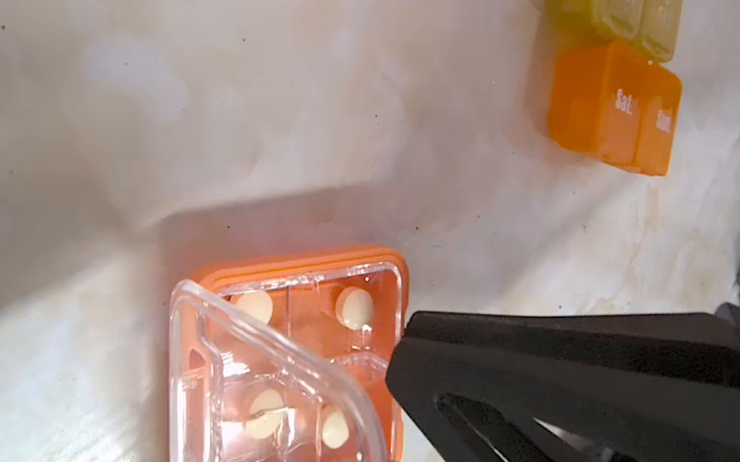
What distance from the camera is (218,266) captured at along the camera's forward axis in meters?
0.141

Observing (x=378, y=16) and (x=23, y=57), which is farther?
(x=378, y=16)

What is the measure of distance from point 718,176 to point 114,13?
13.90 inches

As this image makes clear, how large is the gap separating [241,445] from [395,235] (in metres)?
0.079

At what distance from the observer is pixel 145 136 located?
0.126 metres

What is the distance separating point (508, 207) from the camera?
0.225 metres

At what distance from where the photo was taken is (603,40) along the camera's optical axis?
22.3 cm

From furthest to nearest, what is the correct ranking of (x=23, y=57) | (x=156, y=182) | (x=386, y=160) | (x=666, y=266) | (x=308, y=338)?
(x=666, y=266) > (x=386, y=160) > (x=308, y=338) > (x=156, y=182) > (x=23, y=57)

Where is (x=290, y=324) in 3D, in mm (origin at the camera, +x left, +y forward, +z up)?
(22, 152, -23)

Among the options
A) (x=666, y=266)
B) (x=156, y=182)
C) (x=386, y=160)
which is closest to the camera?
(x=156, y=182)

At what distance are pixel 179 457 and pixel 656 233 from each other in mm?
266

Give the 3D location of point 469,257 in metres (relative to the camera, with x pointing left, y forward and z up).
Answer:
(-0.035, 0.213, -0.008)

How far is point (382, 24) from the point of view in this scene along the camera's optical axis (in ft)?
0.555

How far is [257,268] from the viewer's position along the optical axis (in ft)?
0.463

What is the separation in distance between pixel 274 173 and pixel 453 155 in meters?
0.074

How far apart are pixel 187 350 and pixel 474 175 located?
0.120 meters

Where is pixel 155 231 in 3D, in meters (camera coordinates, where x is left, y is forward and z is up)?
(0.053, 0.131, 0.000)

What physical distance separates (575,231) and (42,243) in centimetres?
21.7

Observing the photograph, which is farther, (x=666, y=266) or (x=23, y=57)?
(x=666, y=266)

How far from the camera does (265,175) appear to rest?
14.9cm

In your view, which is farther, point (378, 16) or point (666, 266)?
point (666, 266)

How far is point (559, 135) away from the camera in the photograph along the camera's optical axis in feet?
0.764

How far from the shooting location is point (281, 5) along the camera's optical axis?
0.145 m
